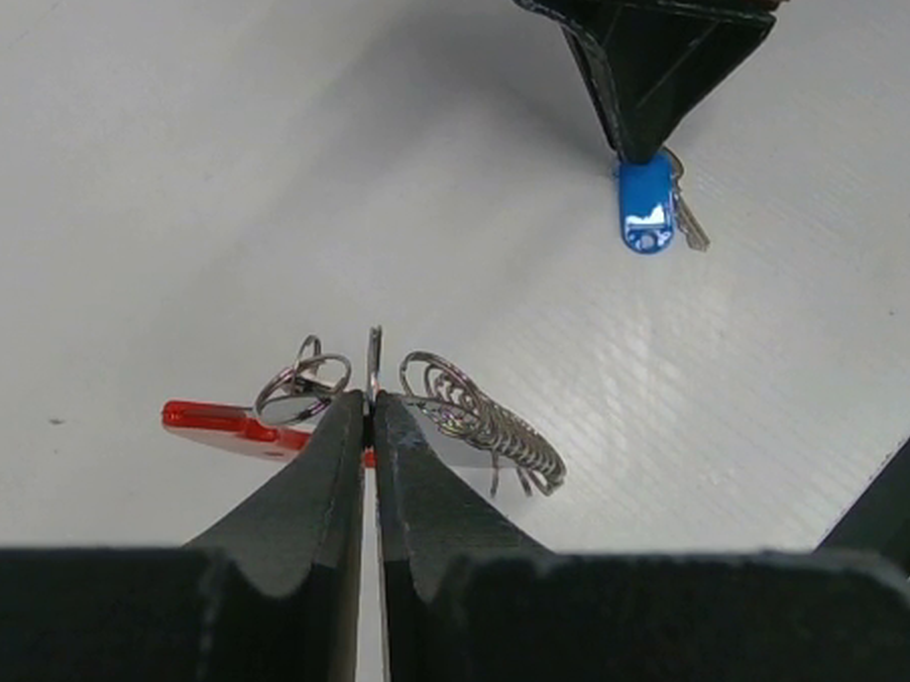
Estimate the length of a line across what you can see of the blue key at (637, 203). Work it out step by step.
Real size ≈ 2.3 cm
Edge pixels: (619, 205), (673, 201)
Apparent size = √((673 - 619)² + (205 - 201)²) = 54 px
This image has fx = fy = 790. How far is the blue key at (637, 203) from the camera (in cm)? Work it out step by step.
Depth = focal length × real size / apparent size = 790 × 2.3 / 54 = 33.6 cm
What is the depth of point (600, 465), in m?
0.324
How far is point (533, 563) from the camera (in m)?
0.034
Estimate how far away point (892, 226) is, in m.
0.332
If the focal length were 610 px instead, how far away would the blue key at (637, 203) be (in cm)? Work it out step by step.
Depth = focal length × real size / apparent size = 610 × 2.3 / 54 = 26.0 cm
